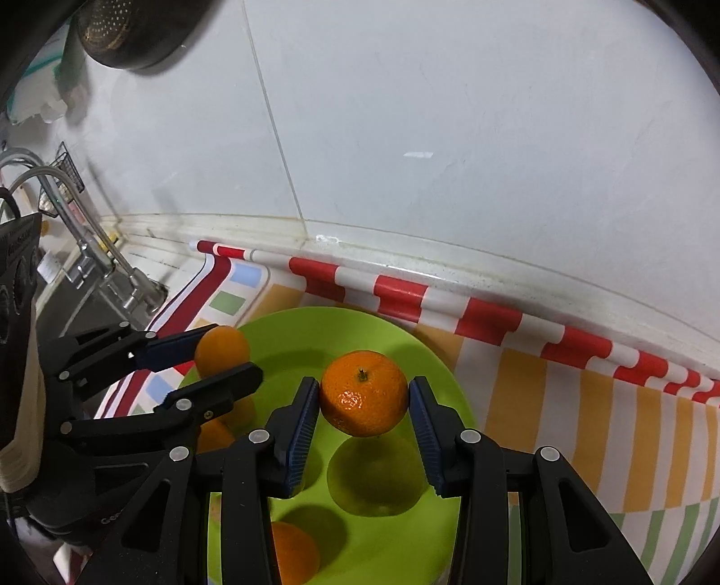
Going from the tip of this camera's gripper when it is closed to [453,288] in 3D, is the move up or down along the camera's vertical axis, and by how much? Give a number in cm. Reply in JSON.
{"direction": "up", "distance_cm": 5.0}

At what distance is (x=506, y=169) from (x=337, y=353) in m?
0.16

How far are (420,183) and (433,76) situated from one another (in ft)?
0.21

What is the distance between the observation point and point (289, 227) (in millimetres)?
222

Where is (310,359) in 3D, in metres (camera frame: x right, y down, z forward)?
(-0.039, 0.036, 0.193)

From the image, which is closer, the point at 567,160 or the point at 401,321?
the point at 567,160

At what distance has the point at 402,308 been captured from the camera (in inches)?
8.16

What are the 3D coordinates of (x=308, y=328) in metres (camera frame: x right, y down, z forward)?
(-0.041, 0.014, 0.200)

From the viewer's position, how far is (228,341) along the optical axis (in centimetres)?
13.7

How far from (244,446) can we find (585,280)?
0.20 m

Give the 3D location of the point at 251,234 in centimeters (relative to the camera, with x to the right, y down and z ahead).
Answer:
(-10.7, -7.1, 24.1)

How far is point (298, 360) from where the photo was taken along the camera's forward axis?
0.19m

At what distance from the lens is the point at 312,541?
0.11 meters

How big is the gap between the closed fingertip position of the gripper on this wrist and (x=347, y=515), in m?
0.09

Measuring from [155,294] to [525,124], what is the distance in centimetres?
40.0

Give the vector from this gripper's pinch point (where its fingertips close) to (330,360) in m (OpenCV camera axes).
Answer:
(-0.025, -0.001, 0.062)

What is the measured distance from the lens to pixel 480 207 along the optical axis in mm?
142

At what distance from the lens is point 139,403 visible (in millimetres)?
182

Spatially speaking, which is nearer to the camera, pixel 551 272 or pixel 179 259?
pixel 551 272

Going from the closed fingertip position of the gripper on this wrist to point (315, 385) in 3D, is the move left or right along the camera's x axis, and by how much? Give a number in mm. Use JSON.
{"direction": "left", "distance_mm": 22}

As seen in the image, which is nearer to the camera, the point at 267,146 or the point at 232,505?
the point at 232,505

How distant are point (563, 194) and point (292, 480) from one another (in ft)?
0.57

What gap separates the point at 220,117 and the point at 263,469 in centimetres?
22.1

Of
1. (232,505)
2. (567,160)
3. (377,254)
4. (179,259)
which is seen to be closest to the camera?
(232,505)

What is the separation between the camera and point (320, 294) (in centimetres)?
24.0

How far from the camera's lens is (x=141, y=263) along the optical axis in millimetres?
345

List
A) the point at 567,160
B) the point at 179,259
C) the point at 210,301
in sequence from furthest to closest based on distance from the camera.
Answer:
the point at 179,259, the point at 210,301, the point at 567,160
